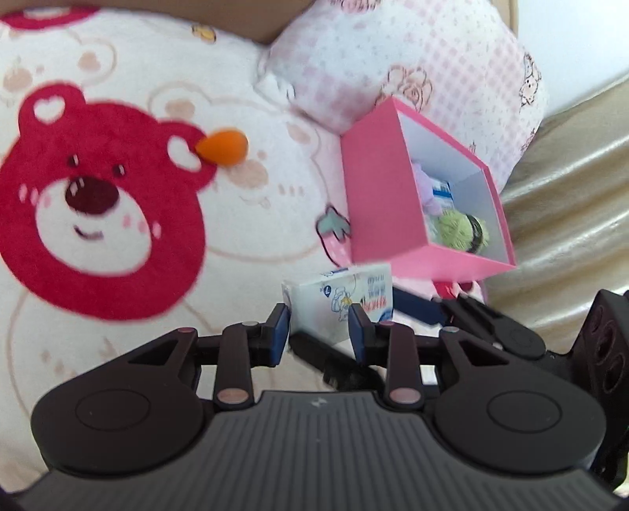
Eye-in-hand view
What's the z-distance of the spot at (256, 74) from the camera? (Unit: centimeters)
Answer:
Looking through the camera, the spot at (256, 74) is about 35.3 centimeters away.
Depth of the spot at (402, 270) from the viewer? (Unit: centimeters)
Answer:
The camera is separated from the spot at (402, 270) by 35.6 centimeters.
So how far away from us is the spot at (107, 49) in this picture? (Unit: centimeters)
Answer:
The spot at (107, 49) has a depth from the camera of 22.5 centimeters.
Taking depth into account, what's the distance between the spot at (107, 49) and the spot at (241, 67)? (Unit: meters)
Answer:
The Euclidean distance from the spot at (107, 49) to the spot at (241, 67) measures 0.189 meters.
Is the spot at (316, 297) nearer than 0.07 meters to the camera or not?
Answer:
No
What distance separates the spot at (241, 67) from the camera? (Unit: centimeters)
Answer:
The estimated depth of the spot at (241, 67) from the camera is 34.1 centimeters.
